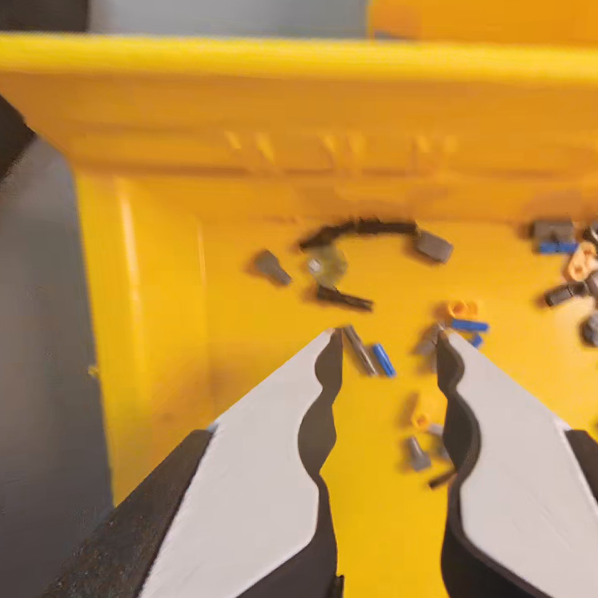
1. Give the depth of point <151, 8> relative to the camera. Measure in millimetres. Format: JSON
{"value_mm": 208}
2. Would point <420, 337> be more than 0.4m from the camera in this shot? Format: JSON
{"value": false}
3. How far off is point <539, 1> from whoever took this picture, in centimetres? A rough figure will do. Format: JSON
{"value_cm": 12}
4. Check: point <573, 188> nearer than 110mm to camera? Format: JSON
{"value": false}
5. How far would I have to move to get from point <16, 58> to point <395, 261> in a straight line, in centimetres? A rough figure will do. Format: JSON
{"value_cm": 13}
